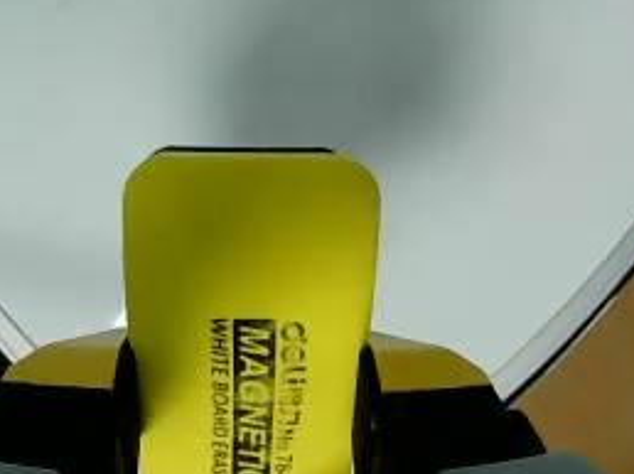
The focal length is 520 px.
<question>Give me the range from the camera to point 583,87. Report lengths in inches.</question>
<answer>8.3</answer>
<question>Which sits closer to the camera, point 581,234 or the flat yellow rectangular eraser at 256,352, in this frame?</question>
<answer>flat yellow rectangular eraser at 256,352</answer>
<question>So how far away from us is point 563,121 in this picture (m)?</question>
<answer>0.214</answer>
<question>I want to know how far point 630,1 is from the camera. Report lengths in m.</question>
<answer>0.205</answer>
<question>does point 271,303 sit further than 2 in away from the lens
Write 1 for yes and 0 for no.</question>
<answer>1</answer>
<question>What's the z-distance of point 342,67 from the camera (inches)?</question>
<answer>7.8</answer>
